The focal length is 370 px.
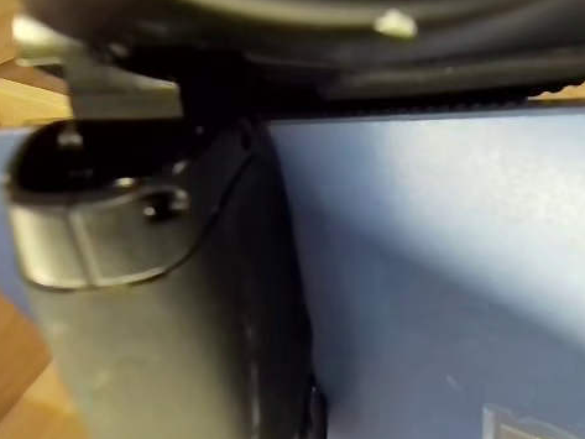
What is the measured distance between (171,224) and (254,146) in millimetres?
20

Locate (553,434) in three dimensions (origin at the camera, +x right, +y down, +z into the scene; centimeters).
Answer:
(5.7, 4.7, 7.6)

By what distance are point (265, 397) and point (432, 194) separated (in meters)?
0.05

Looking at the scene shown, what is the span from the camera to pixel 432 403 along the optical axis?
0.288 ft

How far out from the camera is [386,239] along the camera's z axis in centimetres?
7.0

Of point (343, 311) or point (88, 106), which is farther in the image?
point (343, 311)

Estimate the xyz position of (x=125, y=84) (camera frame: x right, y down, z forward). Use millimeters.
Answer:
(-22, -18, 52)

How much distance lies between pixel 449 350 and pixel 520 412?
21 millimetres

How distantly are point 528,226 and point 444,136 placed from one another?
21mm

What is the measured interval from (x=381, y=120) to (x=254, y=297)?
0.04 m

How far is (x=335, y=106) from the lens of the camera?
0.205 feet

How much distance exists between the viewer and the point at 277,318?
0.07 m

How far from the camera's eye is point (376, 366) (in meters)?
0.09

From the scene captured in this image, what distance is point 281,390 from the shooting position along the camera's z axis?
7.4cm

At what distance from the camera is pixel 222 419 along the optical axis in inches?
2.50

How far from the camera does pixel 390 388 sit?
3.57 inches

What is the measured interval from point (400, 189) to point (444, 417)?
0.06 metres

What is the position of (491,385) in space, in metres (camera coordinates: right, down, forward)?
(0.043, 0.036, 0.077)

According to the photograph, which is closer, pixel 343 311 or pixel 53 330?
pixel 53 330

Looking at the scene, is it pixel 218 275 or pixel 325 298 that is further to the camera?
pixel 325 298

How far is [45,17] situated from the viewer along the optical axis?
0.05 m
